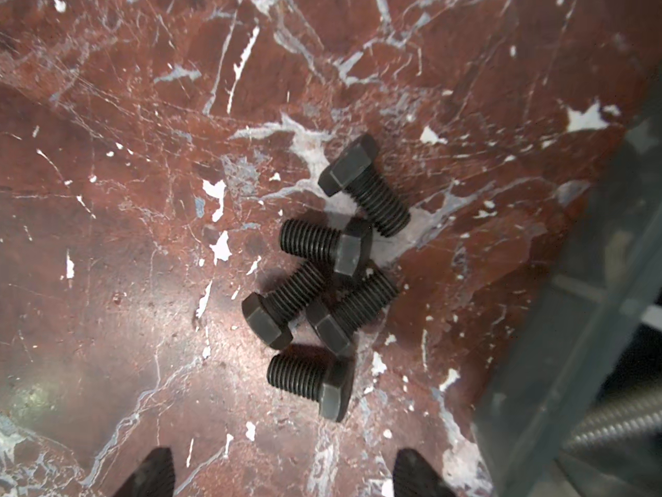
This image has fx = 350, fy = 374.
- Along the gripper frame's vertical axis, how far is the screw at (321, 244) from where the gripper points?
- Up 3.4 centimetres
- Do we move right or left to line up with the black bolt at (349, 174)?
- Right
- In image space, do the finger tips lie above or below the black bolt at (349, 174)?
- Below
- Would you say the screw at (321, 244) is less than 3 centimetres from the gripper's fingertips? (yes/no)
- No
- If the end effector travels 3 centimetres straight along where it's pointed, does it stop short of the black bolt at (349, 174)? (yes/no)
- Yes
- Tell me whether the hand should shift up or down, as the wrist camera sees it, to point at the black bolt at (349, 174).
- Up
